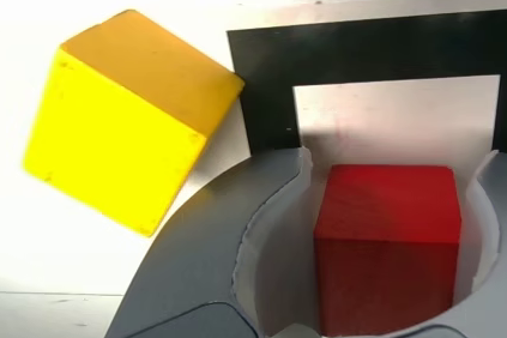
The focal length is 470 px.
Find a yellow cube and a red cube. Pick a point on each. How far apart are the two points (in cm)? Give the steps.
Yellow cube: pixel (136, 102), depth: about 11.0 cm
Red cube: pixel (388, 225), depth: about 12.4 cm
Gap in the image plane: about 6.9 cm
Depth gap = 12.4 - 11.0 = 1.4 cm
Straight-line distance = sqrt(gap in the image plane^2 + depth gap^2) = sqrt(6.9^2 + 1.4^2) = 7.0 cm
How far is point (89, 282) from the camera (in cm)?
20.8
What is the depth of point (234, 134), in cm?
15.8
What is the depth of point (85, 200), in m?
0.128
